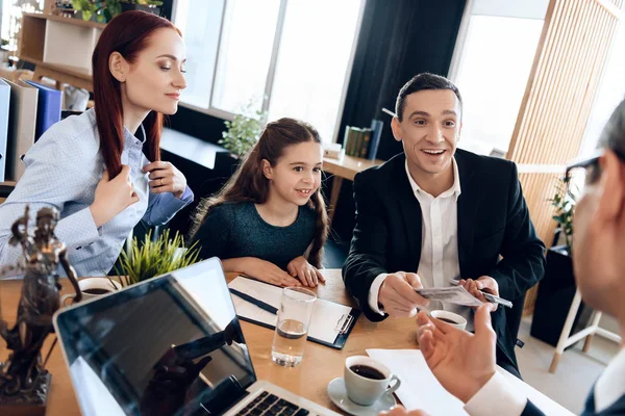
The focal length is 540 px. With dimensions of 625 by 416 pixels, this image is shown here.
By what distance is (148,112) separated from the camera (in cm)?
163

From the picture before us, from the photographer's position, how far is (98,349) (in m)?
0.72

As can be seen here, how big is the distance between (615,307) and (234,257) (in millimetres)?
1352

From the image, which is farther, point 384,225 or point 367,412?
point 384,225

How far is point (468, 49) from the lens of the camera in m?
3.83

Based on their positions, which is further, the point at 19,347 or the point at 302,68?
the point at 302,68

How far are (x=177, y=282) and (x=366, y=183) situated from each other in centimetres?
116

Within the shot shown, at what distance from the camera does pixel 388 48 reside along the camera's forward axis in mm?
4004

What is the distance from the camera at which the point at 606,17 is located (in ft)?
11.3

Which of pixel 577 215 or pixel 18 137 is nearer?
pixel 577 215

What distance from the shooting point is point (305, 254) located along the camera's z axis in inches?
79.7

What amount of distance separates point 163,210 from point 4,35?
29.2 ft

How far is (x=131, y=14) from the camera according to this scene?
4.94 ft

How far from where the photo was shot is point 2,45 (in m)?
8.16

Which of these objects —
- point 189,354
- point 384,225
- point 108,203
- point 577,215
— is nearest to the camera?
point 577,215

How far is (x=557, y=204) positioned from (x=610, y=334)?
94cm

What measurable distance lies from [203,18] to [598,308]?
5506mm

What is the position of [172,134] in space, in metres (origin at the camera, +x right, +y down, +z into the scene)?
(-1.38, -0.72, 5.35)

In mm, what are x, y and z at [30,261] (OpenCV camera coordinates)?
(-374, 71, 720)

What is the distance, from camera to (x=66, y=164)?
134cm

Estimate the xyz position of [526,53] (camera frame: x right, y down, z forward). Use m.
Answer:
(1.44, -1.04, 3.64)

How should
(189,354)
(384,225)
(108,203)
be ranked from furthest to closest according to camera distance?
1. (384,225)
2. (108,203)
3. (189,354)

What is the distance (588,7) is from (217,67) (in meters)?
3.42
